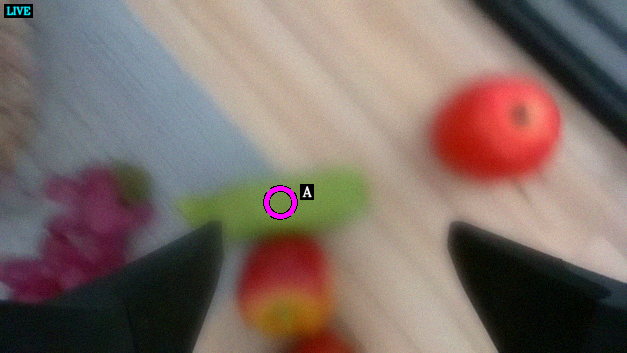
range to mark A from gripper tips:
97 mm
